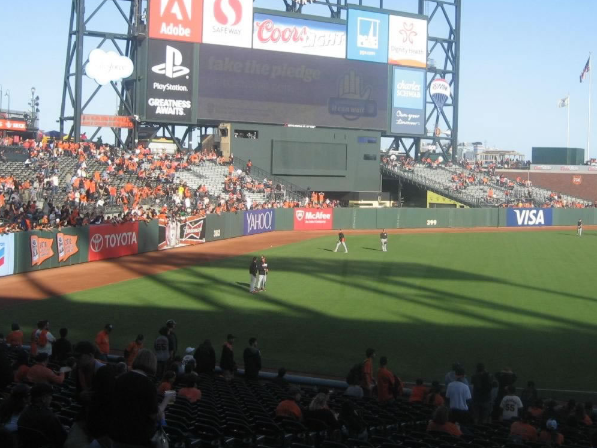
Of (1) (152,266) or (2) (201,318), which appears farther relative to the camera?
(1) (152,266)

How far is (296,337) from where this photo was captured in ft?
65.0

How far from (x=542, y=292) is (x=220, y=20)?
32.0m

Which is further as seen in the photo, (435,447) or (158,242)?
(158,242)

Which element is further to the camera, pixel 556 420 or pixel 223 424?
pixel 556 420

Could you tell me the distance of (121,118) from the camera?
49.4m

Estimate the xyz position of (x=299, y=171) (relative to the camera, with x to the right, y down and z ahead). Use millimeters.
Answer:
(55, -3839, 55739)

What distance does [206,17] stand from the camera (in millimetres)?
50529

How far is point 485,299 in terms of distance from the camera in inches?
1005

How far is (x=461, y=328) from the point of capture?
2098 centimetres

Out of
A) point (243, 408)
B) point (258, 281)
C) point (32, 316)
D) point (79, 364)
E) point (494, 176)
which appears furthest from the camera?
point (494, 176)

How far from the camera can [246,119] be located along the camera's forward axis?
5304cm

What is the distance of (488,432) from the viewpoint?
11.5 metres

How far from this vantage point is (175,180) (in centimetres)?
4758

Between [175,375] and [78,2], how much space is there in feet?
135

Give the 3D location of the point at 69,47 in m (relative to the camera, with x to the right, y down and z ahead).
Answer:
(-14.76, -11.40, 49.42)

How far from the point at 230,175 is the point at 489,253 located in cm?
1914

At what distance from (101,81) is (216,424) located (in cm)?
4224

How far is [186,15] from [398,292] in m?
29.9

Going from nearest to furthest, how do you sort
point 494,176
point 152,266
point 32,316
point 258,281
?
point 32,316, point 258,281, point 152,266, point 494,176

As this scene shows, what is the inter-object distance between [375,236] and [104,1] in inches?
908

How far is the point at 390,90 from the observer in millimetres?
58116

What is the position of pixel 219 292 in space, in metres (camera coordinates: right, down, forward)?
(-2.73, 2.34, 26.59)
